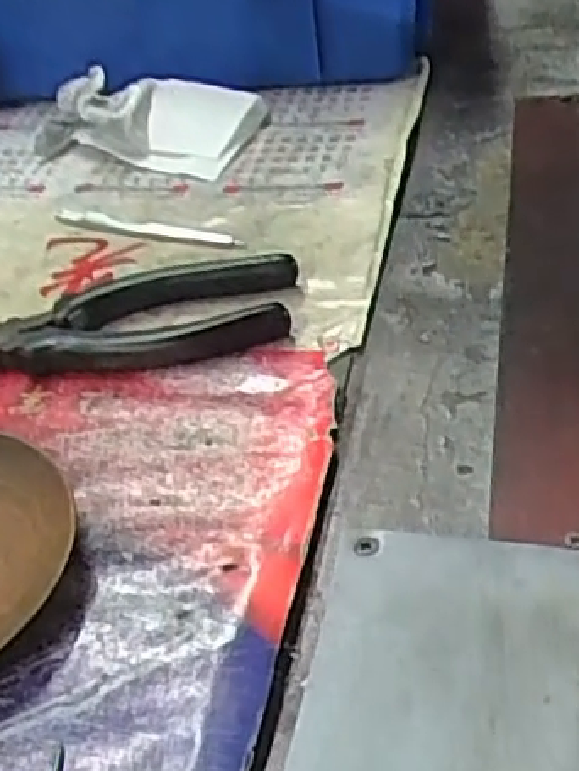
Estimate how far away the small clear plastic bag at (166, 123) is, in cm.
54.1
